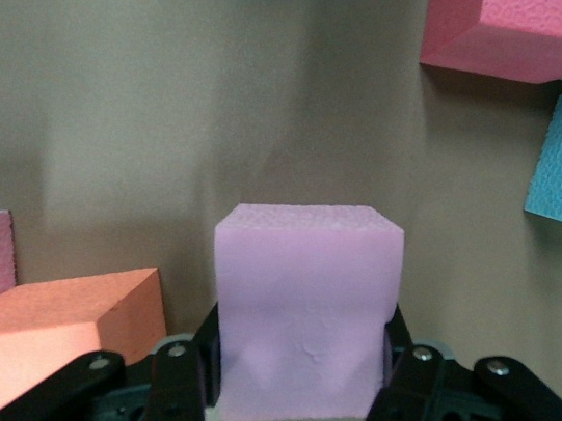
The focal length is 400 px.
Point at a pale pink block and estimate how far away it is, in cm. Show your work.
Location: (308, 275)
Edge pixels: (219, 312), (393, 312)
Span in the image = 393 - 219 = 174 px
Actual span ≈ 5.6 cm
Distance from the camera = focal length · actual span / span in the image = 400 · 5.6 / 174 = 12.9 cm
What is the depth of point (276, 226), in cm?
12.7
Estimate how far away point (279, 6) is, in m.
0.178
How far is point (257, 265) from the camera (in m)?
0.125
